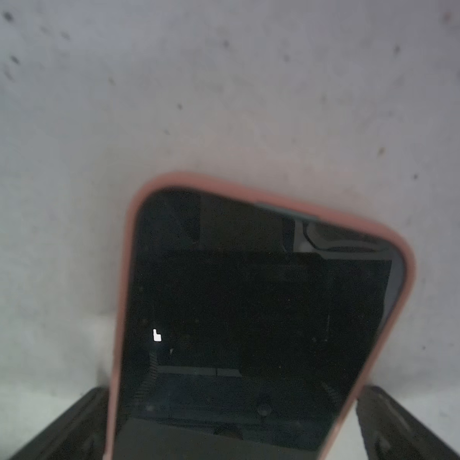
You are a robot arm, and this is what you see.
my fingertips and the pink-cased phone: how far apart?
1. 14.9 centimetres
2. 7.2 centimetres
2
